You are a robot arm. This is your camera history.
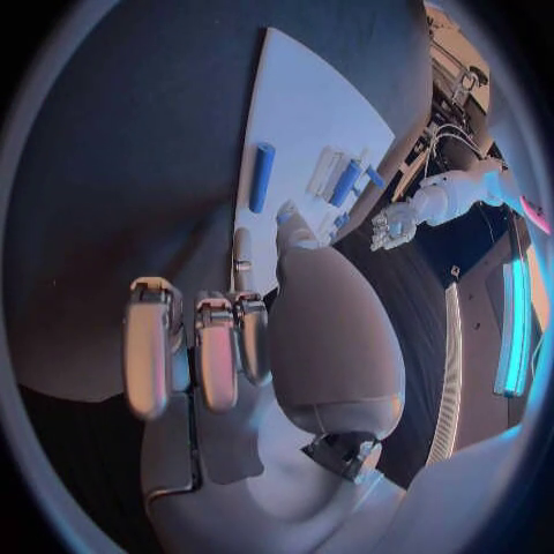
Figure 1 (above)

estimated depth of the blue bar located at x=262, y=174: 4.5 in
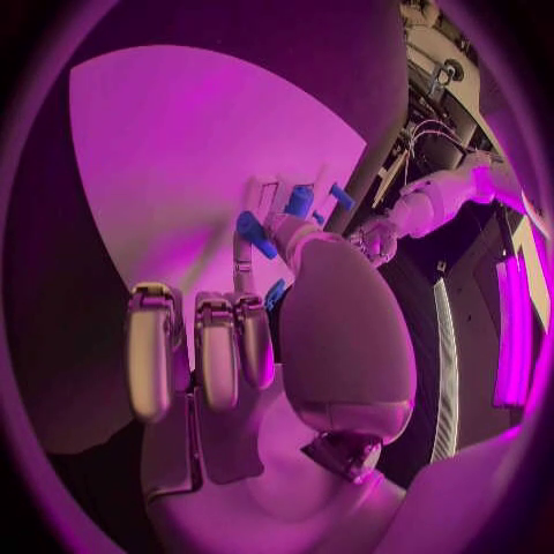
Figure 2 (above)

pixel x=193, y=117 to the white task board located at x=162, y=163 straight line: 1.0 in
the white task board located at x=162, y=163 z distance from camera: 2.5 in
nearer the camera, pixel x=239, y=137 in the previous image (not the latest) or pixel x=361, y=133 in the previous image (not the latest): pixel x=239, y=137 in the previous image (not the latest)
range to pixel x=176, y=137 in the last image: 2.4 in
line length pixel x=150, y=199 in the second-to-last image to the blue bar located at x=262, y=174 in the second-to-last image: 3.3 in
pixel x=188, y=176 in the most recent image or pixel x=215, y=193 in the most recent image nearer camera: pixel x=188, y=176 in the most recent image
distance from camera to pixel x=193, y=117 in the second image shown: 2.4 in
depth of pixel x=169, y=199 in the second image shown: 3.1 in
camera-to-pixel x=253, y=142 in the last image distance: 3.8 in
